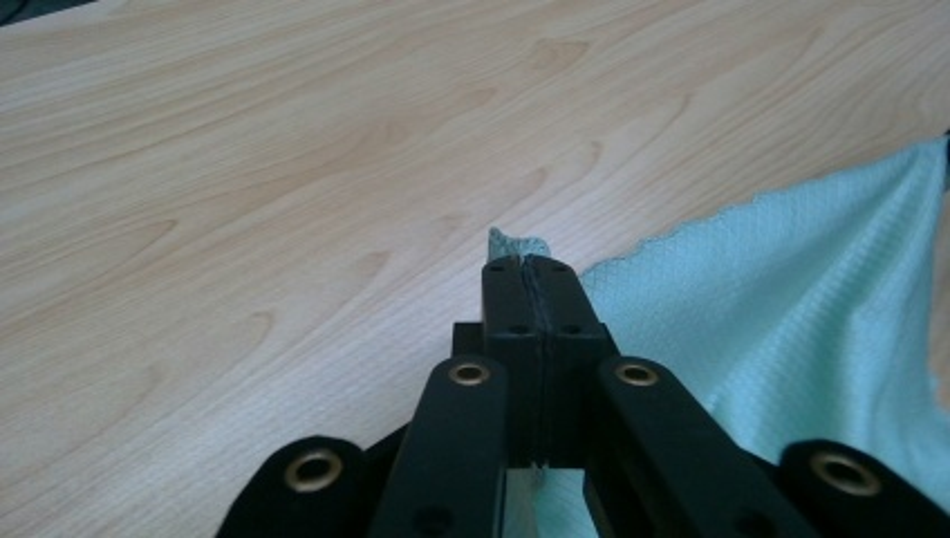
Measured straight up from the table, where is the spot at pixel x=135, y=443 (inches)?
0.0

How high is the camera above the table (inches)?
6.9

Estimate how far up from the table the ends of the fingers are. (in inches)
2.9

